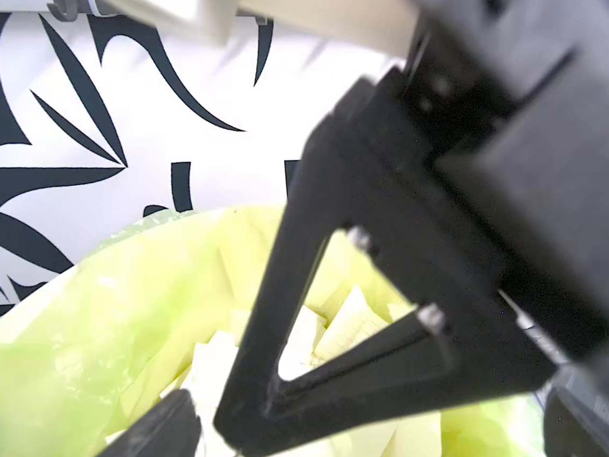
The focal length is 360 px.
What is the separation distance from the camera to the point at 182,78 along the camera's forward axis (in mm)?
374

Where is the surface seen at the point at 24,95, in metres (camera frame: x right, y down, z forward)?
(-0.263, -0.121, 0.387)

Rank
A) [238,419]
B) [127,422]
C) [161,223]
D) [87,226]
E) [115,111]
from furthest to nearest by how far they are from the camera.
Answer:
[87,226]
[115,111]
[161,223]
[127,422]
[238,419]

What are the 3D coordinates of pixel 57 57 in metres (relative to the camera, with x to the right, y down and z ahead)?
(-0.226, -0.151, 0.369)

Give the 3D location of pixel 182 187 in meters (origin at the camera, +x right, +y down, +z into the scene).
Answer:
(-0.132, -0.045, 0.429)

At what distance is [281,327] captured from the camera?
0.275ft

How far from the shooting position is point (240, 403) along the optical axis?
9.3 cm

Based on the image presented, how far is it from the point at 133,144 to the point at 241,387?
14.73 inches

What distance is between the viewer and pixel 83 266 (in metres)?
0.24

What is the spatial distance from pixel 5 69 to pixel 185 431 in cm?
41.4

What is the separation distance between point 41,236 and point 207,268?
0.888ft

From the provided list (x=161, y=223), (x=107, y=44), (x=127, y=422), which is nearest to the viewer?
(x=127, y=422)

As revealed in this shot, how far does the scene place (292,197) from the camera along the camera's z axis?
0.07m

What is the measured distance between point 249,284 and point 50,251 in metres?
0.28

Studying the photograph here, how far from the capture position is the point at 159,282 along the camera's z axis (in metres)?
0.28

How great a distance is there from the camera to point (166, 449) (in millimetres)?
93

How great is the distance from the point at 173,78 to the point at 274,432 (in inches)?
14.14

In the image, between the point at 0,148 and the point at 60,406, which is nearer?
the point at 60,406

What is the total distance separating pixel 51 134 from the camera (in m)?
0.41

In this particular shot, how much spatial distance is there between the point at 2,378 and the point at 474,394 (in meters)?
0.22

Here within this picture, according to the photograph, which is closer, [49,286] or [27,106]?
[49,286]

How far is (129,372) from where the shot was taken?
0.26m

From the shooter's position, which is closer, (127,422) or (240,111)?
(127,422)
